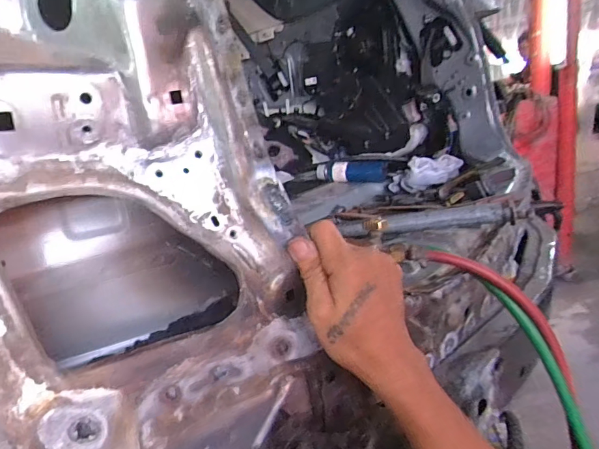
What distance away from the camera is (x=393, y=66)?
1407mm

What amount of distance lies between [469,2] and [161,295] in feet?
4.183

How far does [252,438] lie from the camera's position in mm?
344

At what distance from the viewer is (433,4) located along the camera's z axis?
125.5cm

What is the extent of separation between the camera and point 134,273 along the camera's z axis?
0.379 metres

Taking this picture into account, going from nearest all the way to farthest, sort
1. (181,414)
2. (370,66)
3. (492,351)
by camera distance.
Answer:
(181,414) < (492,351) < (370,66)

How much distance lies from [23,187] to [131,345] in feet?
0.575

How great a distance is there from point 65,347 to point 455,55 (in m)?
1.283

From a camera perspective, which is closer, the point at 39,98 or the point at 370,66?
the point at 39,98

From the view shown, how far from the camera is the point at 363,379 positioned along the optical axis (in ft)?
1.058

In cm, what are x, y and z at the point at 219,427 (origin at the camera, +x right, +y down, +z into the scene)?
(-6.1, 15.4, 32.4)

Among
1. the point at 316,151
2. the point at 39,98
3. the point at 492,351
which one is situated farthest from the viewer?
the point at 316,151

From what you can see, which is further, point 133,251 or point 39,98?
point 133,251

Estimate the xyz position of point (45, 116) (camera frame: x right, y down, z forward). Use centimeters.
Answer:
(-16.7, -7.1, 28.1)

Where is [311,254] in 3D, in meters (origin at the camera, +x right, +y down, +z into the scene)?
(0.009, 0.023, 0.329)

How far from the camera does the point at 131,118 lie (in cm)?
30.4

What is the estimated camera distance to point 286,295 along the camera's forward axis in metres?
0.339

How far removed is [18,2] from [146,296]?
0.248 metres

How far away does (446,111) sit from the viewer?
1374 millimetres

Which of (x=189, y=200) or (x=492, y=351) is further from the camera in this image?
(x=492, y=351)

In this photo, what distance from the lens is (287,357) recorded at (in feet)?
1.122

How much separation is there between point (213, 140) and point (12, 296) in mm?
168

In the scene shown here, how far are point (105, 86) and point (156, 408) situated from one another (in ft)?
0.735
